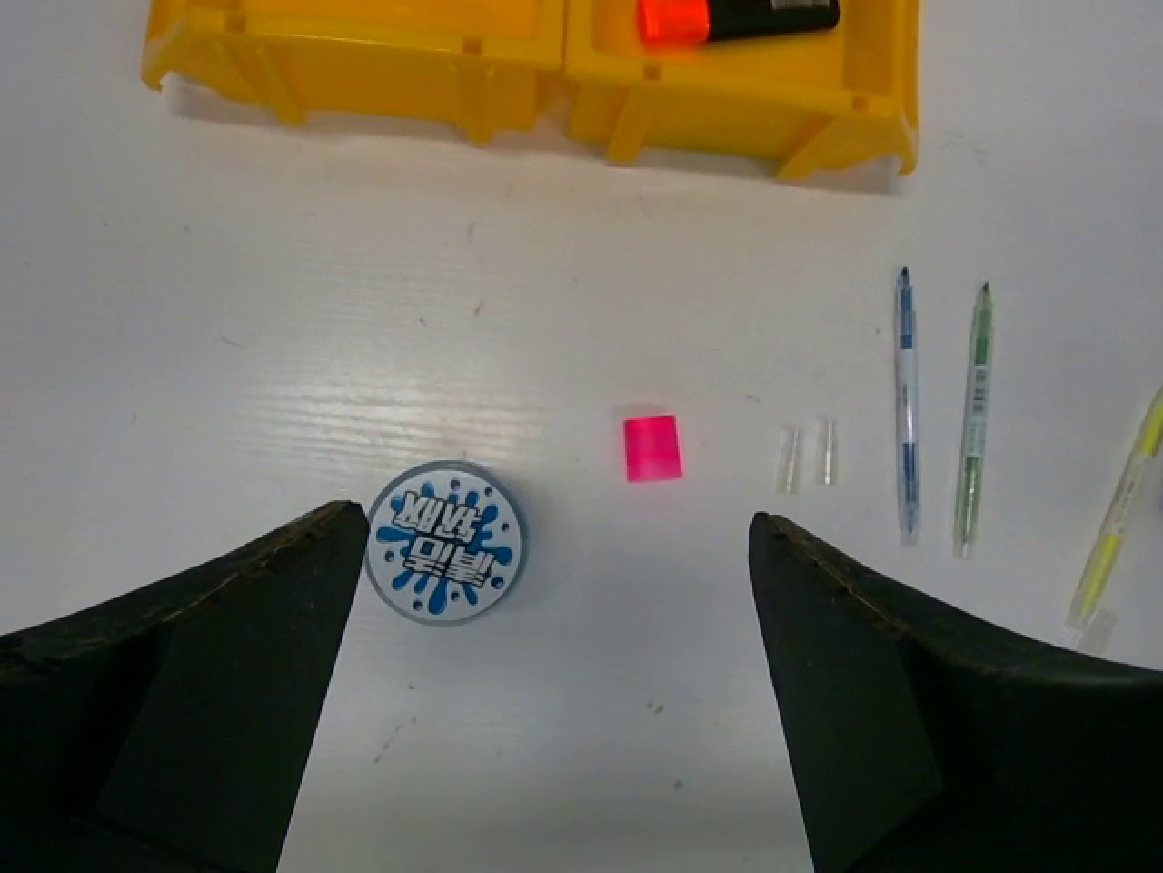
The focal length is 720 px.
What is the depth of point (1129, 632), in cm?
38.1
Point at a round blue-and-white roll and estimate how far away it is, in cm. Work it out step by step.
Position in the image: (446, 542)
Edges: (445, 462), (445, 622)
Apparent size = 622 - 462 = 160 px
Actual size ~ 6.1 cm
Depth = focal length * actual size / apparent size = 720 * 6.1 / 160 = 27.4 cm
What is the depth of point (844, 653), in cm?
9.6
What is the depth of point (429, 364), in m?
0.344
